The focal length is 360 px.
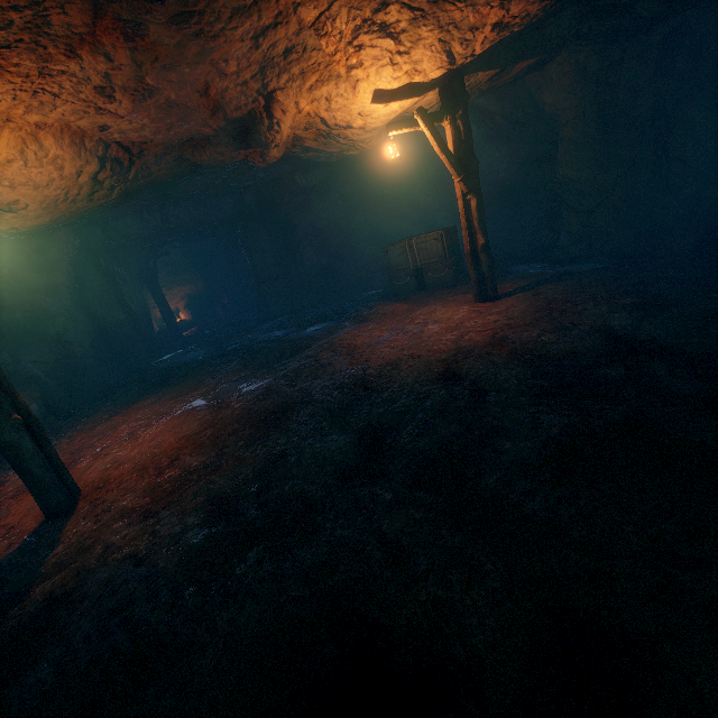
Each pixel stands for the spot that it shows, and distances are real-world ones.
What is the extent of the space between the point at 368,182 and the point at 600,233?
860cm

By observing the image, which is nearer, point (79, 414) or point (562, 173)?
point (79, 414)

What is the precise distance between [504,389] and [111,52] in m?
6.66

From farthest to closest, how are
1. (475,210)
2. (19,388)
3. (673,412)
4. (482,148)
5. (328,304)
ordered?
(328,304)
(482,148)
(19,388)
(475,210)
(673,412)

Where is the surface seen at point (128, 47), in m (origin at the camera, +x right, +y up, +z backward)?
(-3.02, 4.08, -4.70)

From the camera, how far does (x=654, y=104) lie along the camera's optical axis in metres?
9.61

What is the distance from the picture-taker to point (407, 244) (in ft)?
38.1

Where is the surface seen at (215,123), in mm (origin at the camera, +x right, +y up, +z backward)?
(-2822, 4637, -7082)

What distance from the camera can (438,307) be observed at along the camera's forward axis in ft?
30.0

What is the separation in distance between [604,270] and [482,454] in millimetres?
7247

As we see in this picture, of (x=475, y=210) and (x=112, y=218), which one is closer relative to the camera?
(x=475, y=210)

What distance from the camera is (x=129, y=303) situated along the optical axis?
14156 millimetres

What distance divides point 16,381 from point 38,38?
9.00 metres

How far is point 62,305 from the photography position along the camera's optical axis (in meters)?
11.4

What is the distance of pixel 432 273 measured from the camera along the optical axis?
11.6m

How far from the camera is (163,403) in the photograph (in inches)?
324

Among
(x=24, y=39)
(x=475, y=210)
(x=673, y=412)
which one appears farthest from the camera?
(x=475, y=210)

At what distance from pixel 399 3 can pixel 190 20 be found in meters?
2.91

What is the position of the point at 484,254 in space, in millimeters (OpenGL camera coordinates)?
(2877, 2413, -8258)

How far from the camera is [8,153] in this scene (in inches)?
237

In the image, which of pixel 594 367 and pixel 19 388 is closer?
pixel 594 367

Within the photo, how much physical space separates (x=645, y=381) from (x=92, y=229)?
15818 millimetres

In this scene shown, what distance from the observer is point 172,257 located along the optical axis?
21875 mm
